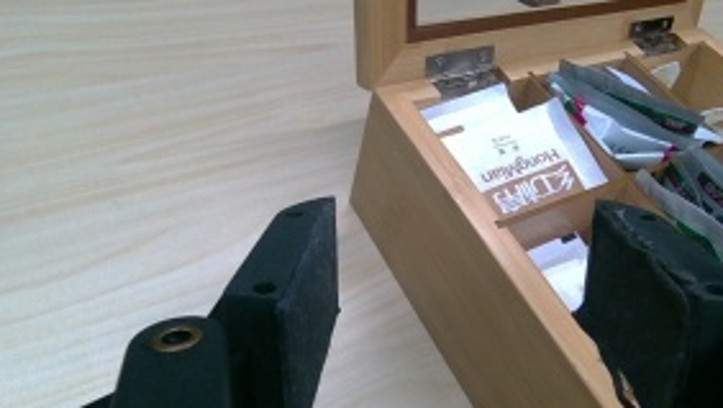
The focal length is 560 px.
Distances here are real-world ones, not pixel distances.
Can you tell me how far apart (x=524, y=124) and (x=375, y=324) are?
0.110m

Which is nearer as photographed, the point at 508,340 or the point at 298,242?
the point at 298,242

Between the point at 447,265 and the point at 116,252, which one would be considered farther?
the point at 116,252

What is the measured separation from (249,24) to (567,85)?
218mm

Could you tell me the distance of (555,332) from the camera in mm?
170

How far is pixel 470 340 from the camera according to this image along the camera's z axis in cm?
21.5

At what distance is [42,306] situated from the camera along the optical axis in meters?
0.233

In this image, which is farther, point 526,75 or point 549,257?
point 526,75

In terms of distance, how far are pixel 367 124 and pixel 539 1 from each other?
0.358 ft

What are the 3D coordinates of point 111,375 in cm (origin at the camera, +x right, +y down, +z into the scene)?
(-9.4, 6.5, 21.8)

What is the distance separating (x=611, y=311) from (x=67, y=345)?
0.680 feet

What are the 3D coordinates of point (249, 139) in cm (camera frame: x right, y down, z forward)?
(-5.9, -3.4, 30.6)

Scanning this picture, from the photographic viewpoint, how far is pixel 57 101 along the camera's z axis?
305 mm

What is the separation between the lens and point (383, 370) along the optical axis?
233mm

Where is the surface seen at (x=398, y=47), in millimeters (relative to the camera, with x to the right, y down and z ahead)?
(16, -65, 232)

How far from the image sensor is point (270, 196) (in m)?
0.284

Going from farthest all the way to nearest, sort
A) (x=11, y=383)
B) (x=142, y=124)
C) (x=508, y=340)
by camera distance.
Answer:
1. (x=142, y=124)
2. (x=11, y=383)
3. (x=508, y=340)

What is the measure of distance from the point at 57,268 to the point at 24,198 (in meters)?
0.043

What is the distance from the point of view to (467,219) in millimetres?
195

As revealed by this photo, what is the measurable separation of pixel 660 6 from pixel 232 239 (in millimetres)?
262

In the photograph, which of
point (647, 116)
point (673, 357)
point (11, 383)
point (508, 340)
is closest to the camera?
point (673, 357)

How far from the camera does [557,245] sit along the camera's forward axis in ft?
0.735

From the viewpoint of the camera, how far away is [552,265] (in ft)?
0.709
